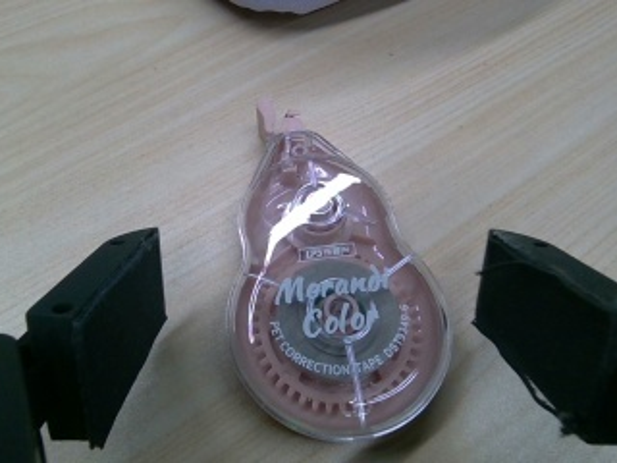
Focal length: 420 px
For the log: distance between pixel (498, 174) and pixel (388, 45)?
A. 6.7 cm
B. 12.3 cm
A
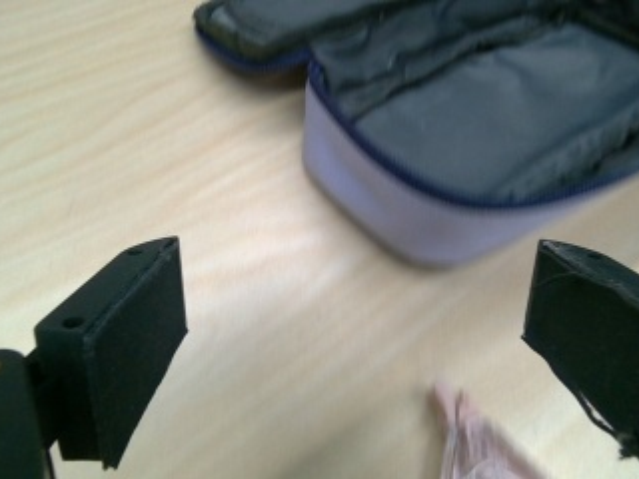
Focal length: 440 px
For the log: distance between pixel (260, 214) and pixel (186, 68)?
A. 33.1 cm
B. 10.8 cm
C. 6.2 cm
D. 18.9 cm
B
